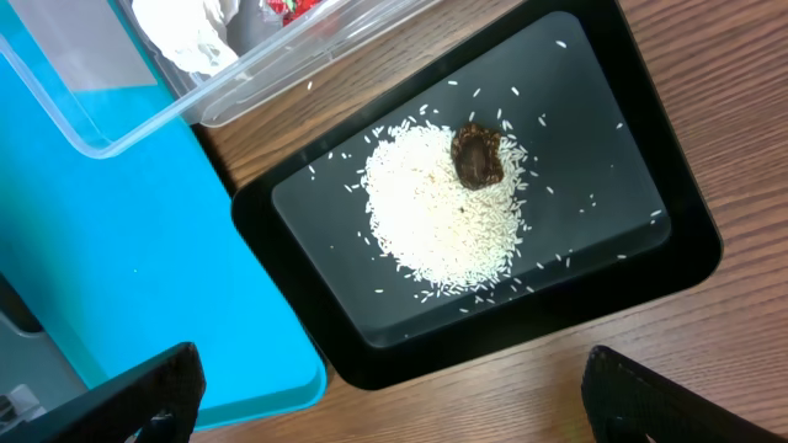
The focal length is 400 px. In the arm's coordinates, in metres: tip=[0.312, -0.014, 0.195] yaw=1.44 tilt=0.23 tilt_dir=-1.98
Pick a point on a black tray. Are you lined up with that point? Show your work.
Black tray: pixel (389, 337)
Going straight down, the gripper lands at: (454, 171)
Offset right in the image ~ -0.047 m
Offset up in the image ~ -0.150 m
Image right, in the arm's axes = (cos(yaw), sin(yaw)) = (cos(1.44), sin(1.44)) = (0.130, 0.991)
Image up, in the arm's axes = (-sin(yaw), cos(yaw)) = (-0.991, 0.130)
Move = offset right * image right + offset up * image up = -0.047 * (0.130, 0.991) + (-0.150) * (-0.991, 0.130) = (0.143, -0.066) m
Goal = tip + move = (0.312, -0.014) + (0.143, -0.066) = (0.455, -0.080) m
Length of the move = sqrt(0.143**2 + (-0.066)**2) = 0.157 m
Lined up (within 0.02 m)? 0.157 >= 0.02, so no
